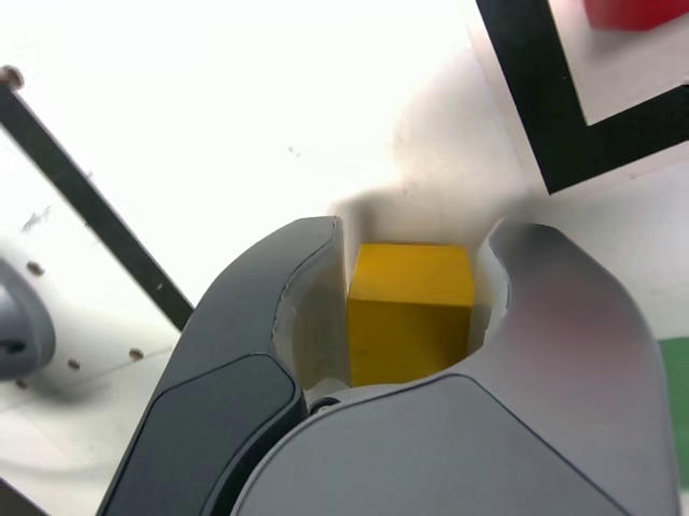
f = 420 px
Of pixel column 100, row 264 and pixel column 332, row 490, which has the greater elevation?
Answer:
pixel column 332, row 490
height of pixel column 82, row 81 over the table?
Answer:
around 0.000 m
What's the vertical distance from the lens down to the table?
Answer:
around 0.155 m
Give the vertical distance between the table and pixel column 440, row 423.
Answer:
around 0.115 m
